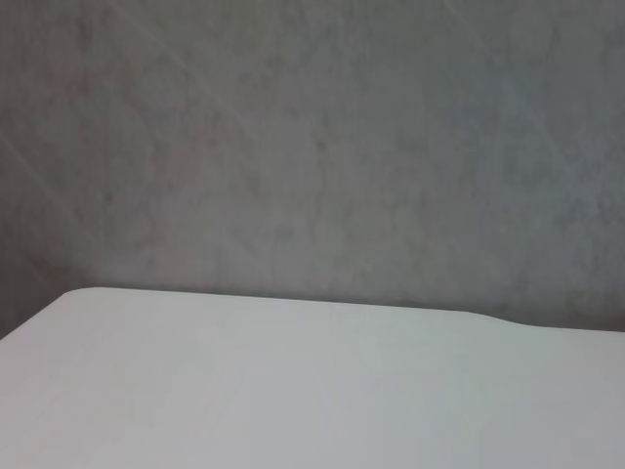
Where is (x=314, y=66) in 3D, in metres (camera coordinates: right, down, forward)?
(0.007, -0.142, 0.498)

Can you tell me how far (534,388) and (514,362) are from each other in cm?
3.7

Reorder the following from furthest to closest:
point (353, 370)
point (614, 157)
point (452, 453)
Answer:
point (614, 157)
point (353, 370)
point (452, 453)

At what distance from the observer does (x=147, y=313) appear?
51.4cm

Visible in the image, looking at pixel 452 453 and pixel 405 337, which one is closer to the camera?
pixel 452 453

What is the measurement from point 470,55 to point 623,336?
0.890ft

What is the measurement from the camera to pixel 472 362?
0.453 meters

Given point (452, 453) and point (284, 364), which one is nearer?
point (452, 453)

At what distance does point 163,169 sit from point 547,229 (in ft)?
1.131

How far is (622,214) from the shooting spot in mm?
524

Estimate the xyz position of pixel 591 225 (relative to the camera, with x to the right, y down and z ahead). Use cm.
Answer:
(25.1, -1.0, 52.9)

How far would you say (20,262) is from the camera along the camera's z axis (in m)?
0.569

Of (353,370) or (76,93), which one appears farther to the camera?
(76,93)

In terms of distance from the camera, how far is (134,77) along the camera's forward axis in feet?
1.667

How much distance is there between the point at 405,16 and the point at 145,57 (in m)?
0.218

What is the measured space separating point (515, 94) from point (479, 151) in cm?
5.4

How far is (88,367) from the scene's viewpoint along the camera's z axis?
0.417m

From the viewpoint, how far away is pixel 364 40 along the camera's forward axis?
49.0 centimetres

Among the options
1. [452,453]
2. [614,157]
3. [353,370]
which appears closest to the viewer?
[452,453]

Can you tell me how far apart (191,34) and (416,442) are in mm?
359

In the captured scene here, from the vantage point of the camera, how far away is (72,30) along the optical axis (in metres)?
0.500

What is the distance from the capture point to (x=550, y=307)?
1.820 feet

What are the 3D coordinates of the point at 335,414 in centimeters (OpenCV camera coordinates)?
(1.8, 11.1, 37.3)
